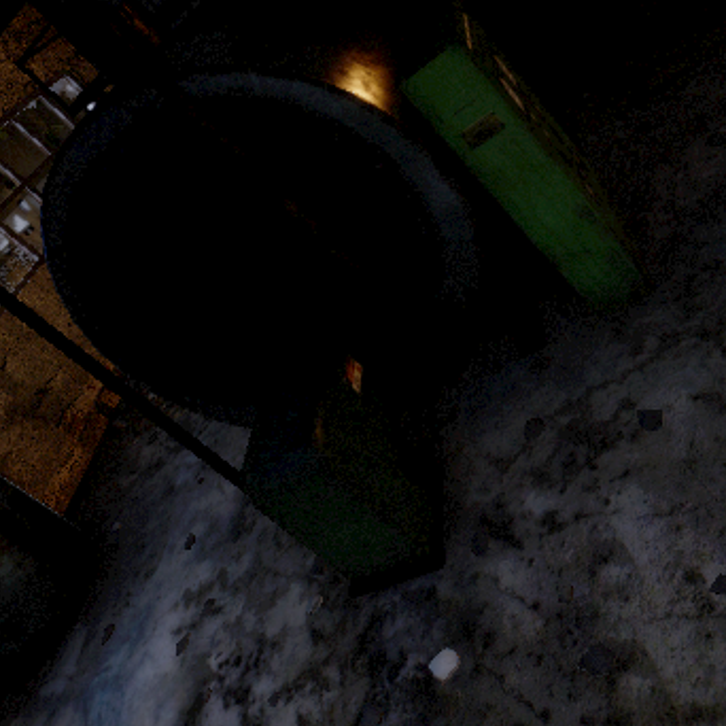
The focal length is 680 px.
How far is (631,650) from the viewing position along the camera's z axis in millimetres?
3977

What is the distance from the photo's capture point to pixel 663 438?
179 inches

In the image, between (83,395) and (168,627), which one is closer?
(168,627)

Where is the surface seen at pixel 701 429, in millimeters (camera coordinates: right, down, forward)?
(1967, 335, 4407)

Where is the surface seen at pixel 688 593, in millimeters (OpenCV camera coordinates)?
(1623, 1109, 3947)

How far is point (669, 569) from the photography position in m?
4.08

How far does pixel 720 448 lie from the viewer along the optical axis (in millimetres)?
4264

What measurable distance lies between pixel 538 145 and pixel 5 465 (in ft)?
30.2

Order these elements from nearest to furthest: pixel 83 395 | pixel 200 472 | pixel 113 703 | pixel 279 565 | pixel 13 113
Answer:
pixel 279 565 < pixel 113 703 < pixel 200 472 < pixel 83 395 < pixel 13 113

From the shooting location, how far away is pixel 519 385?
5.65 metres

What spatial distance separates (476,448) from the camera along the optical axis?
5553 mm

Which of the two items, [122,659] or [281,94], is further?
[122,659]

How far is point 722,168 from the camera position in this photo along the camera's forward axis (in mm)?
5549

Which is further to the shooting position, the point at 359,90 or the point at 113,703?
the point at 113,703

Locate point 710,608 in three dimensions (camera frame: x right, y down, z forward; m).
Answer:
(1.67, 1.14, 3.84)

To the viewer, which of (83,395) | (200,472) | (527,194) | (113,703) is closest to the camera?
(527,194)

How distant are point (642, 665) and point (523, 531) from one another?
1.07 m

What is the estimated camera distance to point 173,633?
680 centimetres

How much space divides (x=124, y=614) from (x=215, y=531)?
4.55 feet

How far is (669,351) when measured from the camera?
4881mm

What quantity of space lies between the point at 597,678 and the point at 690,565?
756 millimetres

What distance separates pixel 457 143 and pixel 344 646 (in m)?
3.62

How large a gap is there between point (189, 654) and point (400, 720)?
2536 millimetres
